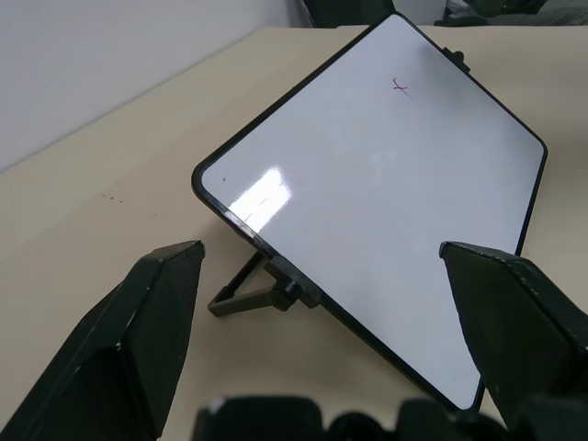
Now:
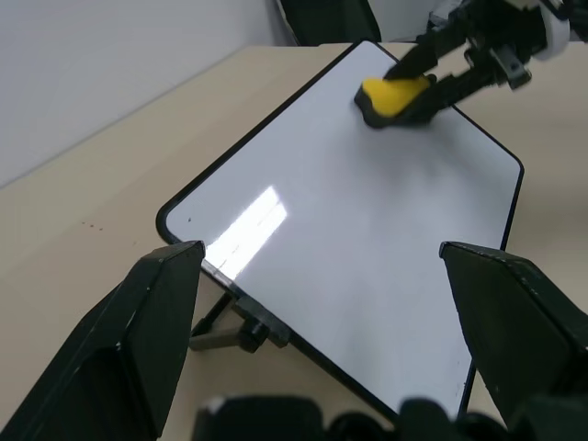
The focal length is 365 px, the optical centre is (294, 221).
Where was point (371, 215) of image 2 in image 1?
[398, 186]
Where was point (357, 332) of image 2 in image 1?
[385, 297]
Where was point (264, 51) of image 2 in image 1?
[279, 33]
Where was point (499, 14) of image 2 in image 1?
out of view
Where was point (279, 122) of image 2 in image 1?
[309, 90]
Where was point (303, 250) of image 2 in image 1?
[333, 215]
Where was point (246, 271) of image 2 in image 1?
[278, 232]
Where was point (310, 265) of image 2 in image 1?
[339, 230]
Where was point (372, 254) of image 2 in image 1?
[399, 223]
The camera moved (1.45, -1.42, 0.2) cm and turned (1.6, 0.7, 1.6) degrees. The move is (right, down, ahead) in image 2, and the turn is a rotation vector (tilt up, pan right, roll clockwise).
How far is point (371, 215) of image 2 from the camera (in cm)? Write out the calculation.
Match in image 1: (398, 186)
Lens distortion: small
With the camera's turn undone = (398, 186) rotated by (-1.6, -0.7, -1.6) degrees = (392, 194)
Shift in x = 392 - 371 = 21 px
Pixels from centre = 392 - 294 = 98 px
Depth = (focal length * move right - pixels from centre * move ahead) / shift = (365 * 1.45 - 98 * 0.2) / 21 = (529.25 - 19.6) / 21 = 509.65 / 21 = 24.3 cm
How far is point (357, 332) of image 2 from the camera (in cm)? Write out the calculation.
Match in image 1: (385, 297)
Lens distortion: small
With the camera's turn undone = (385, 297) rotated by (-1.6, -0.7, -1.6) degrees = (383, 305)
Shift in y = 305 - 332 = -27 px
Pixels from centre = 305 - 221 = 84 px
Depth = (focal length * move down - pixels from centre * move ahead) / shift = (365 * (-1.42) - 84 * 0.2) / (-27) = (-518.3 - 16.8) / (-27) = -535.1 / (-27) = 19.8 cm
